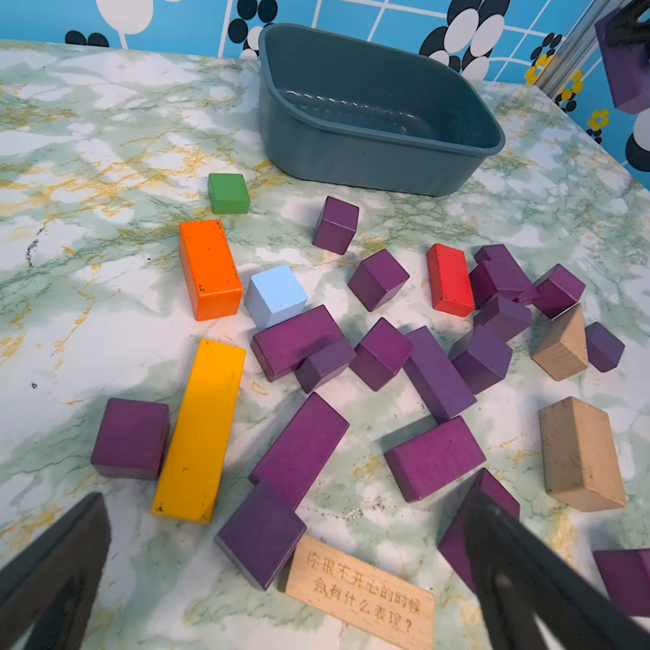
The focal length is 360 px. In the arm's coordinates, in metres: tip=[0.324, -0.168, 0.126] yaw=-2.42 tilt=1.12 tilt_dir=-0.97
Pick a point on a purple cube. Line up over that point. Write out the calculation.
Purple cube: pixel (259, 535)
Spot straight below the gripper: (230, 544)
Gap right in the image: about 0.013 m
Gap up in the image: about 0.004 m
Image right, in the arm's axes = (cos(yaw), sin(yaw)) = (cos(-2.42), sin(-2.42)) = (-0.751, -0.661)
Image up, in the arm's axes = (-sin(yaw), cos(yaw)) = (0.661, -0.751)
Move = gap right * image right + gap up * image up = 0.013 * (-0.751, -0.661) + 0.004 * (0.661, -0.751) = (-0.007, -0.012) m
New position = tip + move = (0.324, -0.168) + (-0.007, -0.012) = (0.317, -0.180) m
Distance to move = sqrt((-0.007)^2 + (-0.012)^2) = 0.014 m
Already lined up (within 0.02 m)? 0.014 < 0.02, so yes
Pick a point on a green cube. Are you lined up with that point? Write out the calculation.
Green cube: pixel (227, 188)
Spot straight below the gripper: (230, 544)
Gap right in the image: about -0.022 m
Gap up in the image: about 0.237 m
Image right, in the arm's axes = (cos(yaw), sin(yaw)) = (cos(-2.42), sin(-2.42)) = (-0.751, -0.661)
Image up, in the arm's axes = (-sin(yaw), cos(yaw)) = (0.661, -0.751)
Move = gap right * image right + gap up * image up = -0.022 * (-0.751, -0.661) + 0.237 * (0.661, -0.751) = (0.173, -0.163) m
New position = tip + move = (0.324, -0.168) + (0.173, -0.163) = (0.497, -0.331) m
Distance to move = sqrt(0.173^2 + (-0.163)^2) = 0.238 m
Lined up (within 0.02 m)? 0.238 >= 0.02, so no
